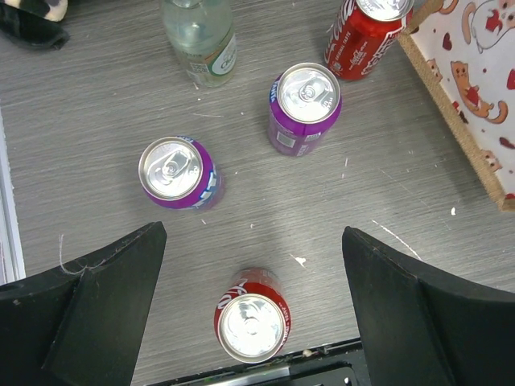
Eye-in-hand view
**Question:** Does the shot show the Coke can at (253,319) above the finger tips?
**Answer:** No.

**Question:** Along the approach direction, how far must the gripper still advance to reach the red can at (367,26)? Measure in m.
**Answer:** Around 0.218 m forward.

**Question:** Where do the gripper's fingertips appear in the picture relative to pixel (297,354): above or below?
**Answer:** The gripper's fingertips appear above pixel (297,354) in the picture.

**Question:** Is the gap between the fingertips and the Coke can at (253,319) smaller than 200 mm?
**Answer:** yes

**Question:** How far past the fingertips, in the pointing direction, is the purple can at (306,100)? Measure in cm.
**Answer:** 15.1 cm in the pointing direction.

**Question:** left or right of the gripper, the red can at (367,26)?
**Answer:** Right, judging by the image.

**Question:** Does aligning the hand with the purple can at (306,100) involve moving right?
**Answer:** yes

